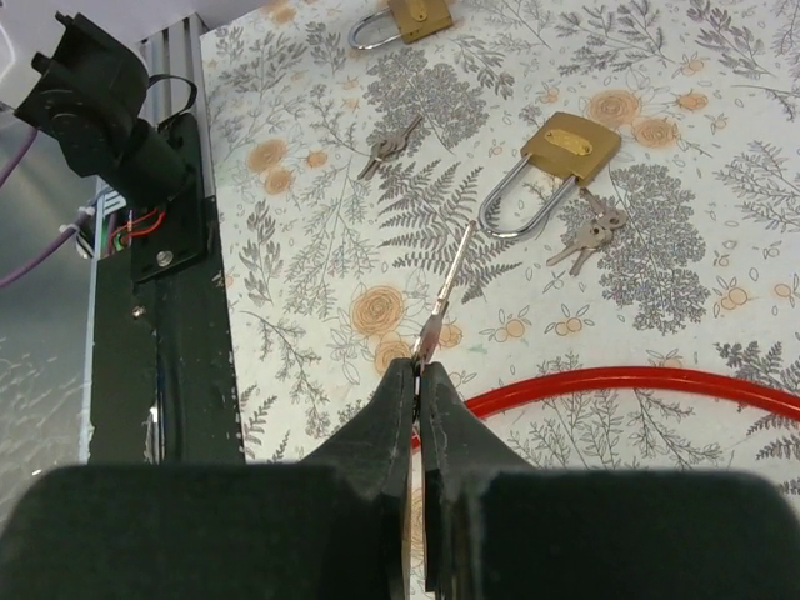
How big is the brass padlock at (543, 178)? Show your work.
Real span ≈ 11.4 cm
Opposite edges: (491, 235), (594, 123)
Span in the image = √((594 - 491)² + (235 - 123)²) = 152 px
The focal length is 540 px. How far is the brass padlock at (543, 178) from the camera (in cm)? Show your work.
Depth = focal length × real span / span in the image = 540 × 11.4 / 152 = 40.5 cm
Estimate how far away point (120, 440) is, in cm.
38.6
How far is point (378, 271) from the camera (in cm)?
40.0
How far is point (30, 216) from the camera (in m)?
0.555
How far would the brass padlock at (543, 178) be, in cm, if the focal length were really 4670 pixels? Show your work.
Depth = focal length × real span / span in the image = 4670 × 11.4 / 152 = 350.2 cm
